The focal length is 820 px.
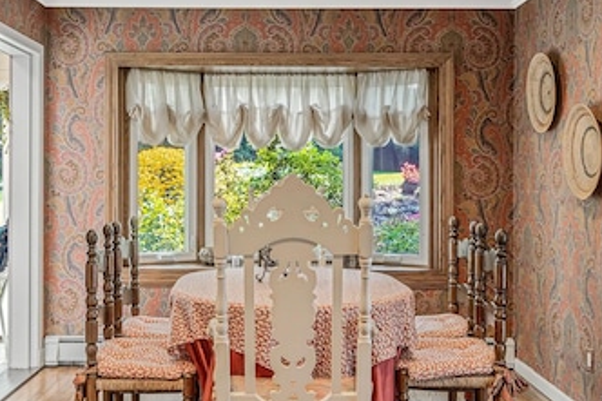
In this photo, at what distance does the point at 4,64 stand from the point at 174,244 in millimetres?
2227

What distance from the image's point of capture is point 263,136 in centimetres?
600

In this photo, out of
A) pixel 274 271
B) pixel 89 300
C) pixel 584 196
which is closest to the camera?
pixel 274 271

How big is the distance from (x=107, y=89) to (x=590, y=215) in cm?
328

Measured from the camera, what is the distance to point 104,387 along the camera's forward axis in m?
3.31

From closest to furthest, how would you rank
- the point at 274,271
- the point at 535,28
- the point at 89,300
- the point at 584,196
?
the point at 274,271 < the point at 89,300 < the point at 584,196 < the point at 535,28

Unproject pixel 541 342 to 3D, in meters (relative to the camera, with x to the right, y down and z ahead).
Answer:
(1.49, 0.87, 5.15)

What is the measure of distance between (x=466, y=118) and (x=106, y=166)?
2.54 meters

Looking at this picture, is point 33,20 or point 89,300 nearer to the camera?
point 89,300

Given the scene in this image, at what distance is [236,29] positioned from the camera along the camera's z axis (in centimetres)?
572

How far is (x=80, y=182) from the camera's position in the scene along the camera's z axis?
18.7 ft

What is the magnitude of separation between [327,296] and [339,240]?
0.79 m

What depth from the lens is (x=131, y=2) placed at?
559 cm

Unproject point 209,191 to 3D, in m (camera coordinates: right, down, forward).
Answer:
(-0.68, -0.07, 6.10)

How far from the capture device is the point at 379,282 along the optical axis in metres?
3.86

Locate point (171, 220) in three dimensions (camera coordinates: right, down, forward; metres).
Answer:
(-0.95, 0.14, 6.06)

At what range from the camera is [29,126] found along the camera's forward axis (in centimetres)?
551

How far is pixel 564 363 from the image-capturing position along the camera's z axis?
186 inches

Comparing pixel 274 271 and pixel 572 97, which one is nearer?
pixel 274 271

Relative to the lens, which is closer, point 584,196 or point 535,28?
point 584,196

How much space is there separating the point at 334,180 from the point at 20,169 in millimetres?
2223

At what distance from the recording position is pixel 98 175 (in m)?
5.70

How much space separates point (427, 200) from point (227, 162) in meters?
1.49
